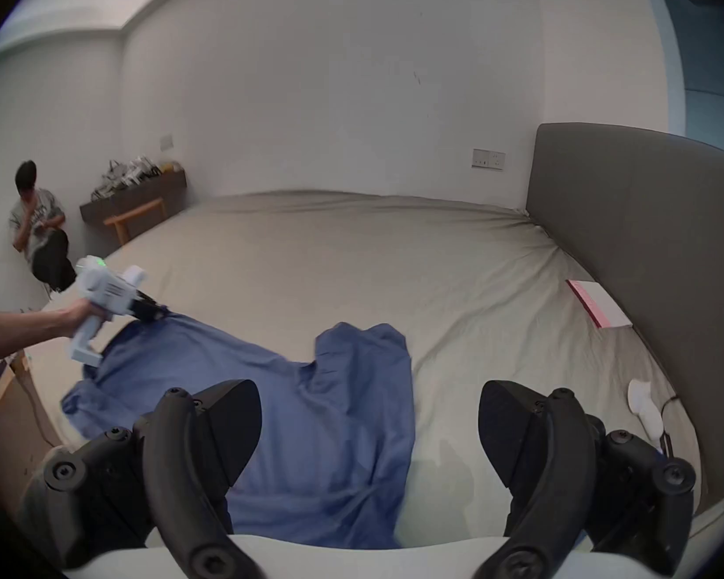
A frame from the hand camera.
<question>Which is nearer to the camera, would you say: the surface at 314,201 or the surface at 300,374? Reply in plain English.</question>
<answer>Pretty sure it's the surface at 300,374.</answer>
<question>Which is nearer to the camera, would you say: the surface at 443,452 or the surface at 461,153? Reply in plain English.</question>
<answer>Pretty sure it's the surface at 443,452.</answer>
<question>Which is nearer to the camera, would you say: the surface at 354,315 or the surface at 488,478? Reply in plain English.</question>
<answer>Pretty sure it's the surface at 488,478.</answer>
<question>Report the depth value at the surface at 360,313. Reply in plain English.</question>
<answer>About 50.9 centimeters.</answer>
